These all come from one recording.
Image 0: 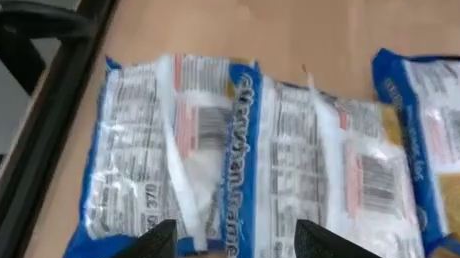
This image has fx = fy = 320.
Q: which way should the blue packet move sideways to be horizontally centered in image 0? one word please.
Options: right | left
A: left
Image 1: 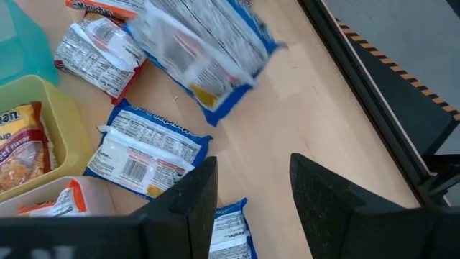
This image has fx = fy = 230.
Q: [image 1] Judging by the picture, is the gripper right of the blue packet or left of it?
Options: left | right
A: right
